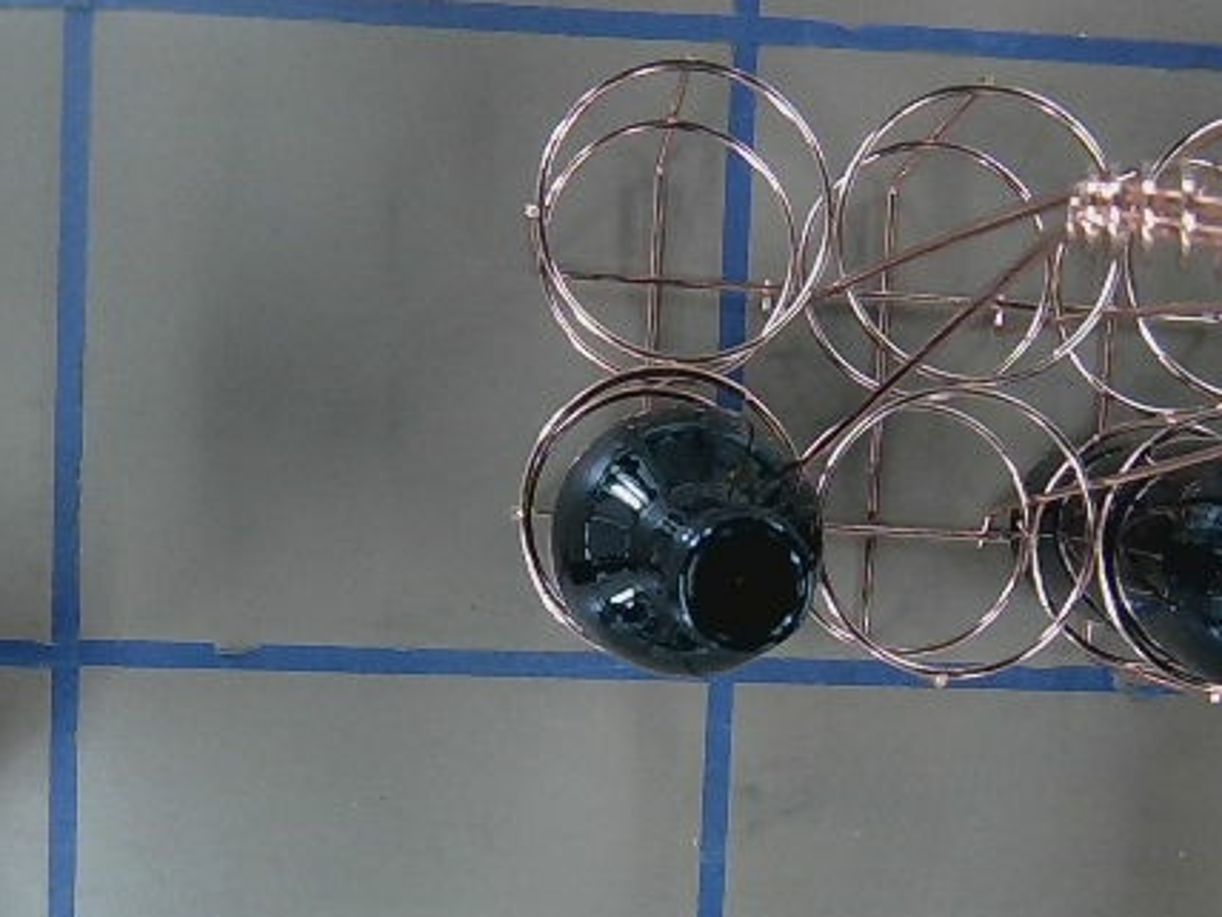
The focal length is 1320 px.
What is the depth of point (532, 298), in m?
0.488
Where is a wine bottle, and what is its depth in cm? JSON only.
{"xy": [672, 609], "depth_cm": 25.3}
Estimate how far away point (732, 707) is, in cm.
50.2
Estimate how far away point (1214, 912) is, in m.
0.518
